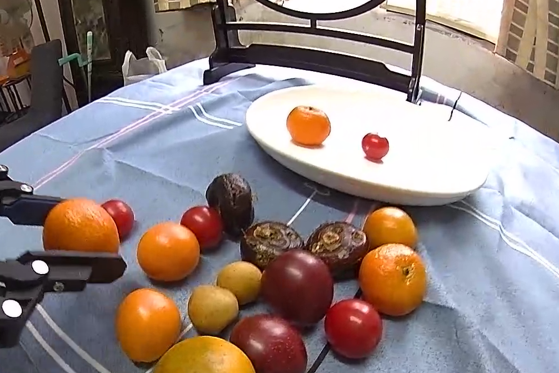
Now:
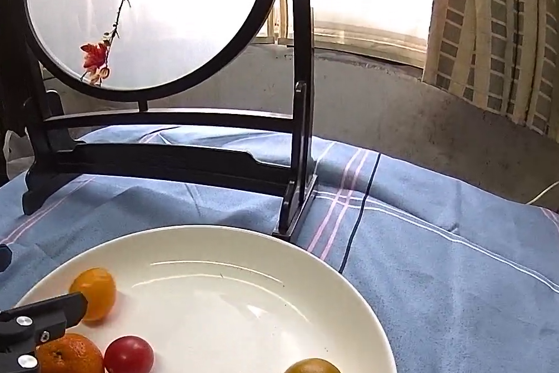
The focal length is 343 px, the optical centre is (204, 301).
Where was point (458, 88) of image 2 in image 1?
[522, 62]
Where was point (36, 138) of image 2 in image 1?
[218, 34]
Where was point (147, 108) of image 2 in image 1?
[316, 25]
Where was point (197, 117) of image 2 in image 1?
[352, 36]
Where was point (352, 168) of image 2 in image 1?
[443, 94]
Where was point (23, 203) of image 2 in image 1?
[203, 76]
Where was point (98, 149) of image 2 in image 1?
[269, 48]
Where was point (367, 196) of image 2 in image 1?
[454, 109]
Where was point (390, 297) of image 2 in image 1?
hidden
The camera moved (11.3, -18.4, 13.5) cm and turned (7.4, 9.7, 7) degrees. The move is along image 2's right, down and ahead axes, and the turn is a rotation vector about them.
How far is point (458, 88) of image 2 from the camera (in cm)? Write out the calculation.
Match in image 1: (522, 62)
Lens distortion: too large to triangulate
Depth by eye ≈ 48.1 cm
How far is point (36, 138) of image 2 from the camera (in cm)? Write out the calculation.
Match in image 1: (218, 34)
Lens distortion: too large to triangulate
Depth by eye ≈ 38.3 cm
